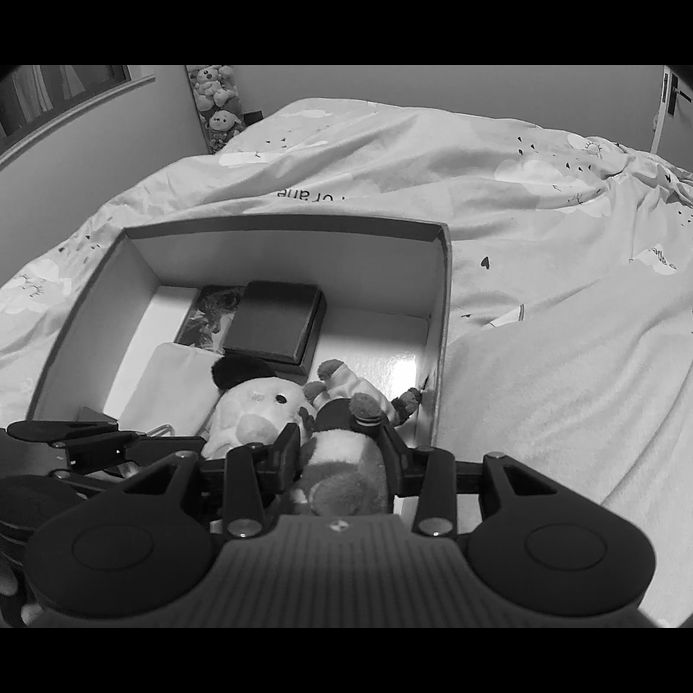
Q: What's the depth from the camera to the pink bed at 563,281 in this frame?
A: 11.3 inches.
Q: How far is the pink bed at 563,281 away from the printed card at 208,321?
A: 14.6 inches.
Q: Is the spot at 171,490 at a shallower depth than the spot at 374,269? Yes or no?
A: Yes.
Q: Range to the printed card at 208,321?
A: 11.4 inches.
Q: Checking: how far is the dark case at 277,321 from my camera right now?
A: 10.4 inches.
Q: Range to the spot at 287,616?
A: 1.3 inches.
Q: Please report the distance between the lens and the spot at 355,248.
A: 9.0 inches.
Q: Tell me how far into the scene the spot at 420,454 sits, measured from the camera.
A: 3.8 inches.
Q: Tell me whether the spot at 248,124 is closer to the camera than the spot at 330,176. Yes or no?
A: No.
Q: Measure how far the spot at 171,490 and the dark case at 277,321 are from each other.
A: 8.3 inches.
